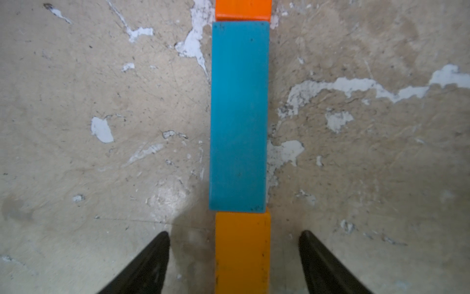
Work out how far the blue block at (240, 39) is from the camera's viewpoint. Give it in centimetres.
8.4 cm
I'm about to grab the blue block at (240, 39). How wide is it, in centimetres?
2.9 cm
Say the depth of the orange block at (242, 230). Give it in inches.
3.4 in
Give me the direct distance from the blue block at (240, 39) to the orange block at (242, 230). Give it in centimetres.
9.2 cm
